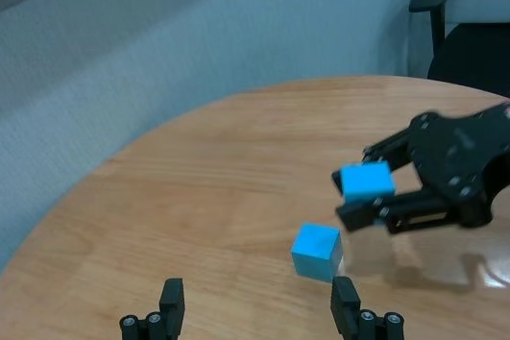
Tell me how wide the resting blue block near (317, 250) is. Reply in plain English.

The breadth of the resting blue block near (317, 250) is about 0.040 m.

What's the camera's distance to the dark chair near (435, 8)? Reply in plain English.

The camera's distance to the dark chair near (435, 8) comes out to 0.990 m.

